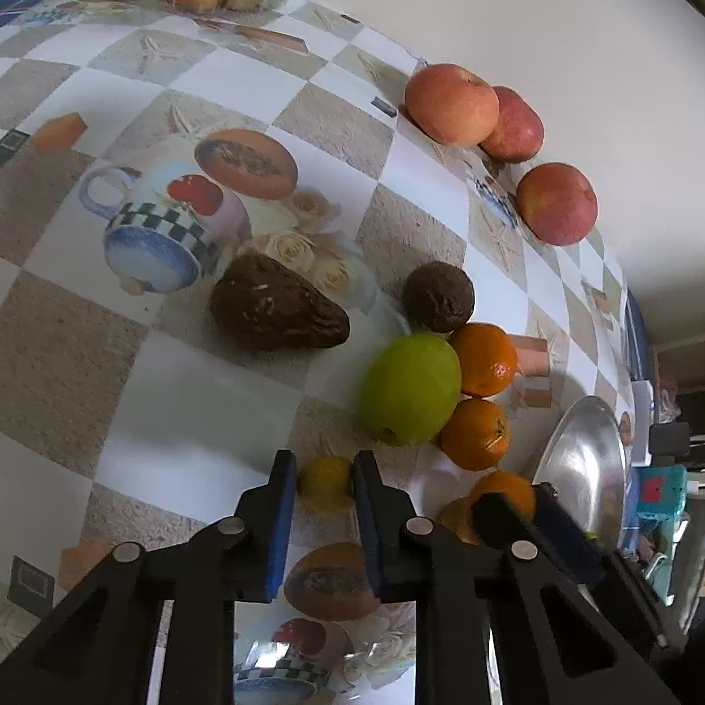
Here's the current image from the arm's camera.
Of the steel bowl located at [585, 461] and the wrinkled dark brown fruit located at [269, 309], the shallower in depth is the wrinkled dark brown fruit.
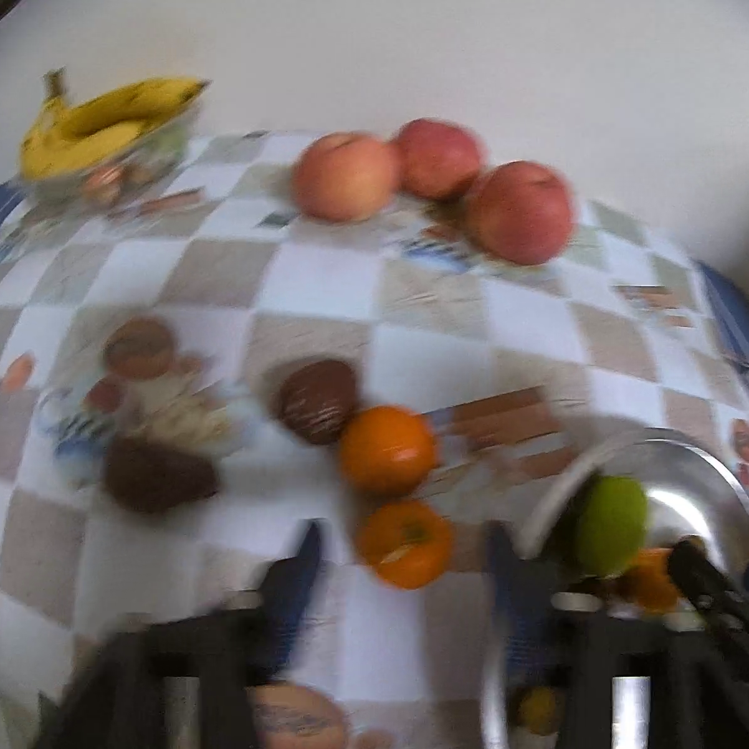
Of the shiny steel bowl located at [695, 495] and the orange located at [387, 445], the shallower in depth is the orange.
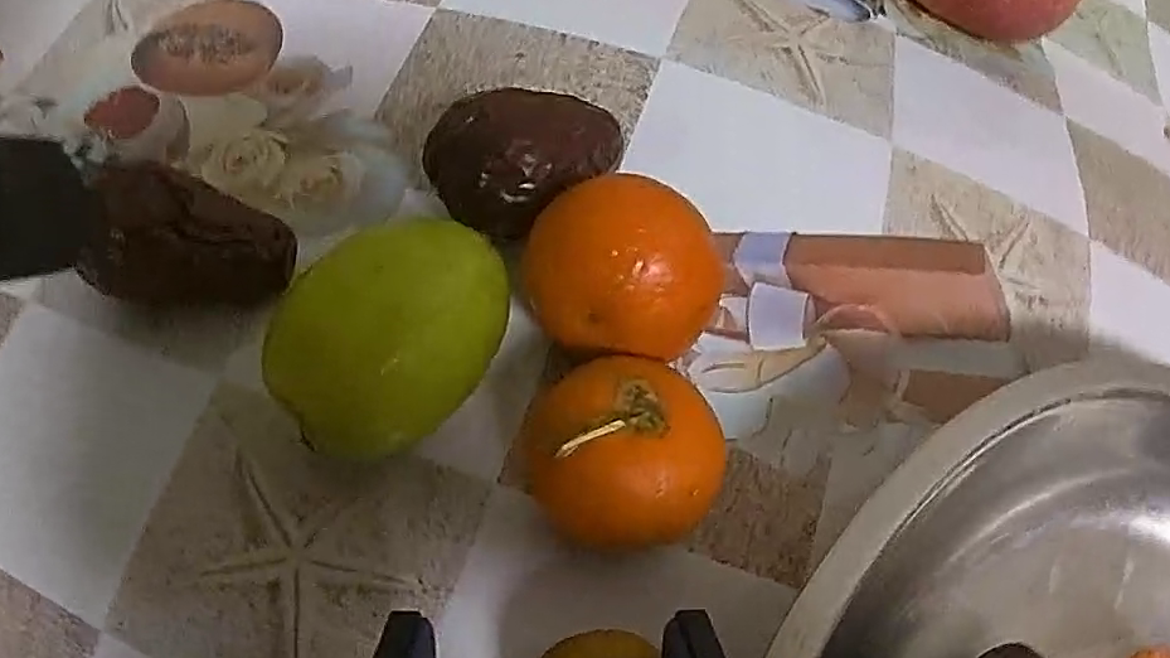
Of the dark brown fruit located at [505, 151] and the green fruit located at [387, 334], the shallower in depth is the green fruit.
